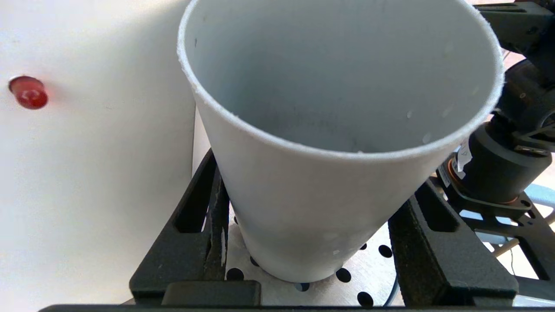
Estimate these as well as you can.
**I'd like the distance from the camera to the spot at (x=347, y=82).
A: 20.0 cm
B: 6.1 cm
C: 11.0 cm**
C

**I'd like the distance from the camera to the spot at (x=363, y=77).
A: 10.5 cm
B: 4.9 cm**
A

**I'd like the distance from the camera to the spot at (x=318, y=105).
A: 3.8 cm
B: 22.4 cm
C: 12.4 cm
D: 6.8 cm**
C

